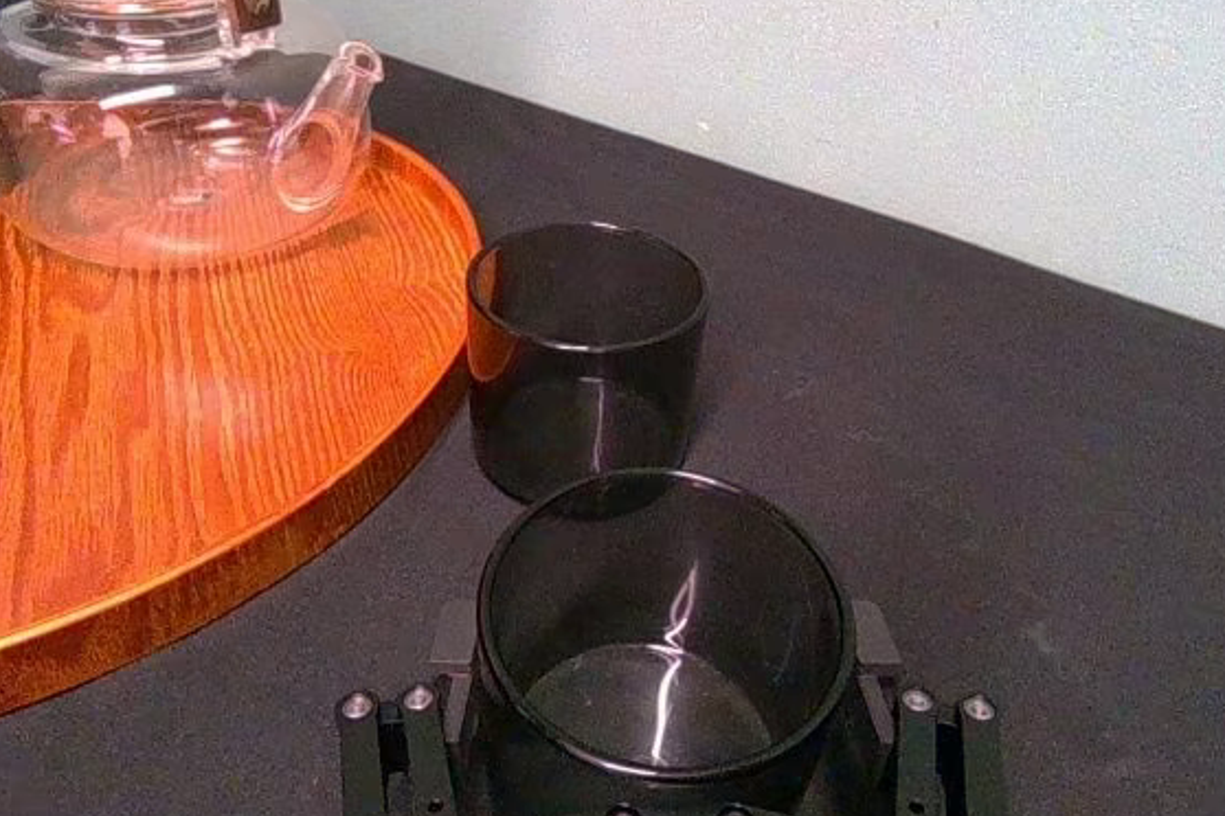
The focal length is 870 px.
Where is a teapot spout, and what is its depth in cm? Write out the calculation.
Position in the image: (315, 145)
Endpoints: (294, 112), (365, 141)
Apparent size = sqrt((365 - 294)**2 + (141 - 112)**2) = 77 px
Physical size ~ 2.6 cm
Depth = focal length * physical size / apparent size = 870 * 2.6 / 77 = 29.4 cm
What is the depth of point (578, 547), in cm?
18.7
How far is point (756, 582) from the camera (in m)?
0.186
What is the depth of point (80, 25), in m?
0.290
